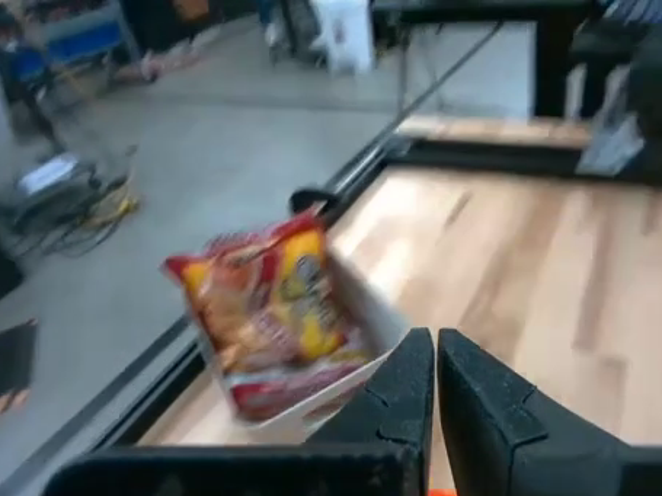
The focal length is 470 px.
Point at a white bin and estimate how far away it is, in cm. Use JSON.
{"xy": [344, 56], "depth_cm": 430.6}
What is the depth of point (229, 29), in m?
5.717
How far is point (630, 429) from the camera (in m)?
0.345
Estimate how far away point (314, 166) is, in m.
2.909
